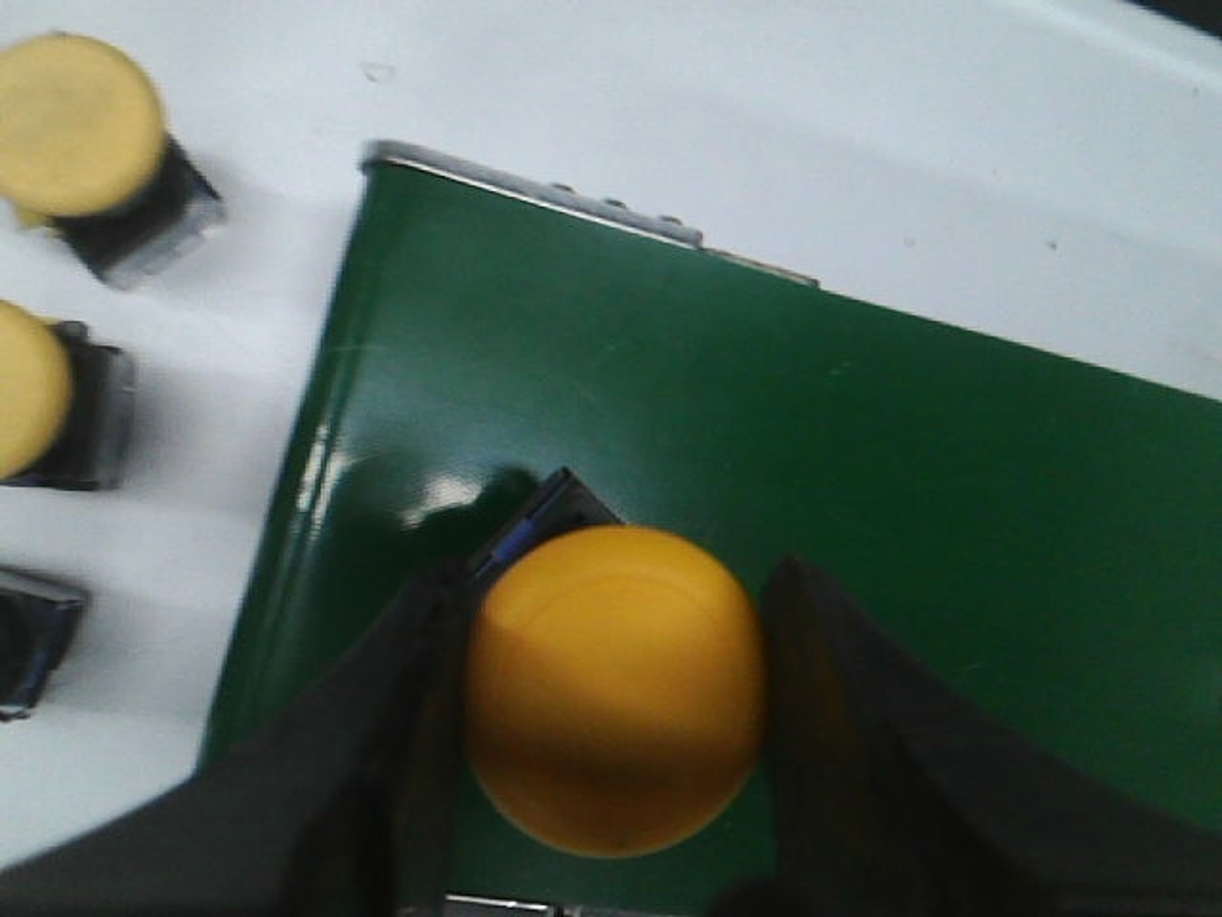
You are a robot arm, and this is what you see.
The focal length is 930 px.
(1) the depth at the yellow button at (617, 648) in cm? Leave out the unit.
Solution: 11.2
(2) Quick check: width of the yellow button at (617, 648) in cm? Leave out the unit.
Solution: 3.7
